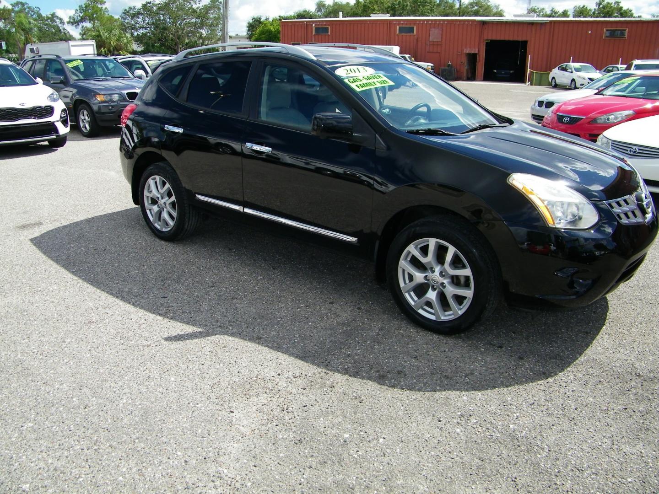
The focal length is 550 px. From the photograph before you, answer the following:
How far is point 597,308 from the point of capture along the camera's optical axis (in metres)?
4.05

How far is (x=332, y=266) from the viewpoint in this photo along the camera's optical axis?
4.80 m

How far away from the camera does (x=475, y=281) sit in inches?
133

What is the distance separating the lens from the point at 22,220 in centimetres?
611

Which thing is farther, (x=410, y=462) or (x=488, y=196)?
(x=488, y=196)

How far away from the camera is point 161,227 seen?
17.5ft

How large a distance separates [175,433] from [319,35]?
4399 cm

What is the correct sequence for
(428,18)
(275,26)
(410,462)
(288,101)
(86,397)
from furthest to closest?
1. (275,26)
2. (428,18)
3. (288,101)
4. (86,397)
5. (410,462)

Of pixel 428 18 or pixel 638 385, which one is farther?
pixel 428 18

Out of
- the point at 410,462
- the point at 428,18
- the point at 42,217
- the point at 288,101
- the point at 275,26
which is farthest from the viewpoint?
the point at 275,26

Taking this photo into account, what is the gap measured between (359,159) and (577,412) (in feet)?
6.63

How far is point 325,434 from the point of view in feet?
8.98

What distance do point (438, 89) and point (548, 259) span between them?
2015 mm

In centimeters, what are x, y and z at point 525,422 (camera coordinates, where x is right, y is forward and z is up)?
(100, 282, -90)

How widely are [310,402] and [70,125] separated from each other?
12.7 meters

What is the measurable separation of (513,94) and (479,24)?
16.4 meters

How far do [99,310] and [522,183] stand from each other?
302 centimetres

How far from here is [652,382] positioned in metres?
3.15

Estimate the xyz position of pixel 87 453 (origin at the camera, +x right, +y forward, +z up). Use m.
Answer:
(-1.13, 2.59, -0.97)

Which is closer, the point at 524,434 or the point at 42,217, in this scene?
the point at 524,434

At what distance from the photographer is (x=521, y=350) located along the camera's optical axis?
11.4 feet

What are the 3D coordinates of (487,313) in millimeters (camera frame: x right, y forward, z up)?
(984, 3439, -415)

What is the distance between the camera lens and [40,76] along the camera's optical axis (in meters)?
13.0
